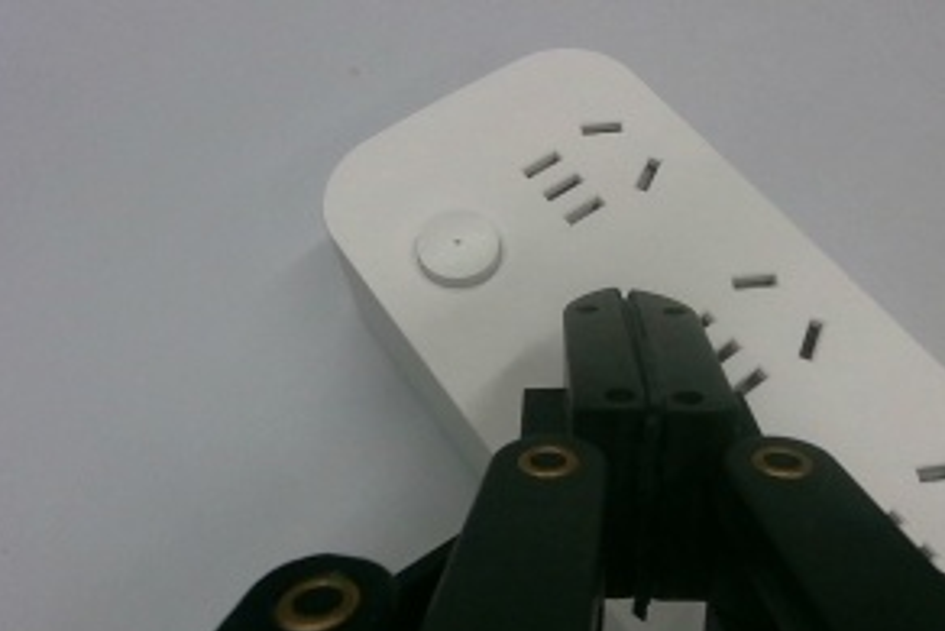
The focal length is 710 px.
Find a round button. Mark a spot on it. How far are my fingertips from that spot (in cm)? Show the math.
Where the fingertips would meet: pixel (639, 401), depth ≈ 11.2 cm
Round button: pixel (457, 237), depth ≈ 11.9 cm
Ahead = object depth - fingertip depth = 11.9 - 11.2 = 0.7 cm
Right of the fingertips ≈ -3.0 cm
Down from the fingertips ≈ -2.8 cm
Straight-line distance = √(ahead² + right² + down²) = √(0.7² + (-3.0)² + (-2.8)²) = 4.2 cm
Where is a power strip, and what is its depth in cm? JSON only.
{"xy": [545, 192], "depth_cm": 12.6}
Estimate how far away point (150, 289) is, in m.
0.152
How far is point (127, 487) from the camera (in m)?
0.134
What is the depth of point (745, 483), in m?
0.072
